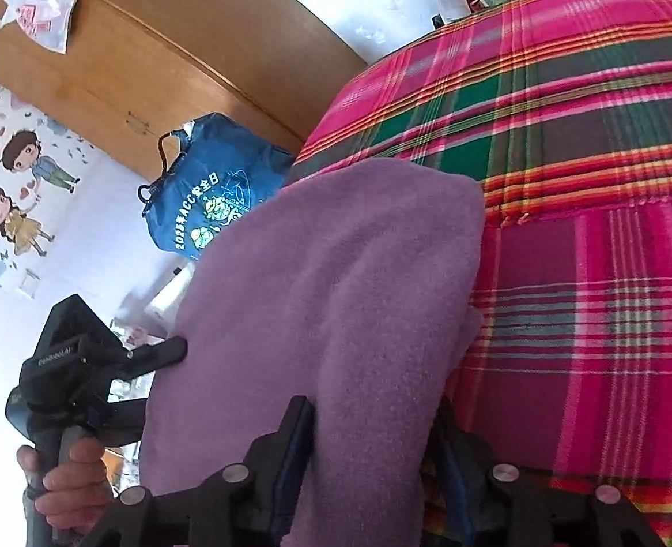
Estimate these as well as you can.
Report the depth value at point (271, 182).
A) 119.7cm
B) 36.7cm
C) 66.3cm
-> C)
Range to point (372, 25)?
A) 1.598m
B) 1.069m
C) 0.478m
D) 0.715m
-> B)
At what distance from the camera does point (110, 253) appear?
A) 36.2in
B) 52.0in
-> B)
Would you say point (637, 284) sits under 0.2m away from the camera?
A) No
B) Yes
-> B)
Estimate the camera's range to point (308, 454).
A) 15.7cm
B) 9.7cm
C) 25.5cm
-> B)
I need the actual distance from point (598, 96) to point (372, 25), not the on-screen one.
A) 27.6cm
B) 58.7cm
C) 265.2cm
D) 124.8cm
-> D)
